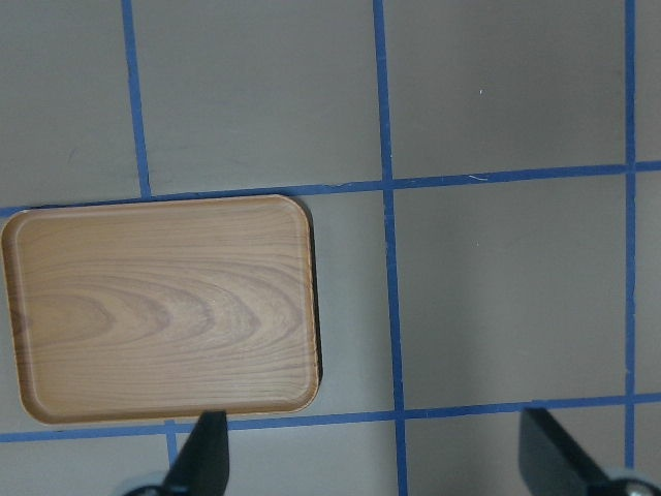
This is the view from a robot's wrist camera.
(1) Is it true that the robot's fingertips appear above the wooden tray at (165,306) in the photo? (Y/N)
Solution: N.
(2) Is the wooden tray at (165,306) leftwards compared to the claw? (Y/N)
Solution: Y
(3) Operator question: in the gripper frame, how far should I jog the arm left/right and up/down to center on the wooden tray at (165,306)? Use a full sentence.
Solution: The in-plane displacement from the gripper axis to the wooden tray at (165,306) amounts to 18.8 centimetres left and 3.9 centimetres down.
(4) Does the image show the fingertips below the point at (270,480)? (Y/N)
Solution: N.
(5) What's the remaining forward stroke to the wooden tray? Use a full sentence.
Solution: To be level with the wooden tray, the gripper must still advance 33.0 centimetres.
